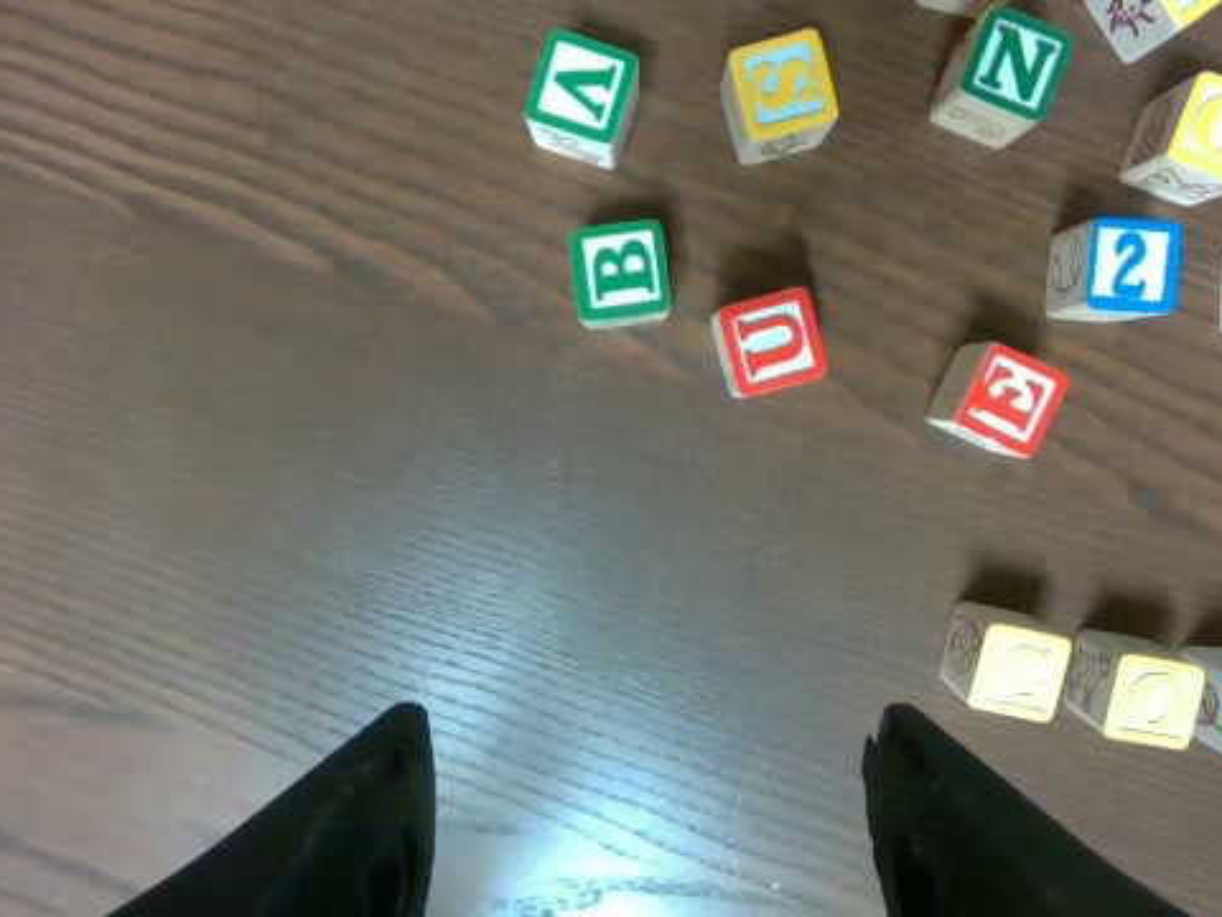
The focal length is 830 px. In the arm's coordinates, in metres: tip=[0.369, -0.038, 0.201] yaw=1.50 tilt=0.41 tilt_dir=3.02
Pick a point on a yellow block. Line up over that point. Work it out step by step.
Yellow block: at (782, 75)
Spot straight below the gripper: (628, 522)
Error right in the picture ≈ 0.047 m
Error up in the picture ≈ 0.149 m
Picture right, in the arm's axes = (cos(yaw), sin(yaw)) = (cos(1.50), sin(1.50)) = (0.071, 0.997)
Picture up, in the arm's axes = (-sin(yaw), cos(yaw)) = (-0.997, 0.071)
Move = error right * picture right + error up * picture up = 0.047 * (0.071, 0.997) + 0.149 * (-0.997, 0.071) = (-0.145, 0.057) m
Target = tip + move = (0.369, -0.038) + (-0.145, 0.057) = (0.224, 0.019) m
Distance to move = sqrt((-0.145)^2 + 0.057^2) = 0.156 m
Already lined up (within 0.02 m)? 0.156 >= 0.02, so no
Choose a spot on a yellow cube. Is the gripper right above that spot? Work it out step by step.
Yellow cube: at (1004, 663)
Spot straight below the gripper: (628, 522)
Error right in the picture ≈ 0.127 m
Error up in the picture ≈ -0.042 m
Picture right, in the arm's axes = (cos(yaw), sin(yaw)) = (cos(1.50), sin(1.50)) = (0.071, 0.997)
Picture up, in the arm's axes = (-sin(yaw), cos(yaw)) = (-0.997, 0.071)
Move = error right * picture right + error up * picture up = 0.127 * (0.071, 0.997) + (-0.042) * (-0.997, 0.071) = (0.051, 0.124) m
Target = tip + move = (0.369, -0.038) + (0.051, 0.124) = (0.420, 0.086) m
Distance to move = sqrt(0.051^2 + 0.124^2) = 0.134 m
Lined up (within 0.02 m)? 0.134 >= 0.02, so no
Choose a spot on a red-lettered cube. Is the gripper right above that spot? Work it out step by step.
Red-lettered cube: at (999, 398)
Spot straight below the gripper: (628, 522)
Error right in the picture ≈ 0.121 m
Error up in the picture ≈ 0.047 m
Picture right, in the arm's axes = (cos(yaw), sin(yaw)) = (cos(1.50), sin(1.50)) = (0.071, 0.997)
Picture up, in the arm's axes = (-sin(yaw), cos(yaw)) = (-0.997, 0.071)
Move = error right * picture right + error up * picture up = 0.121 * (0.071, 0.997) + 0.047 * (-0.997, 0.071) = (-0.038, 0.124) m
Target = tip + move = (0.369, -0.038) + (-0.038, 0.124) = (0.331, 0.086) m
Distance to move = sqrt((-0.038)^2 + 0.124^2) = 0.130 m
Lined up (within 0.02 m)? 0.130 >= 0.02, so no
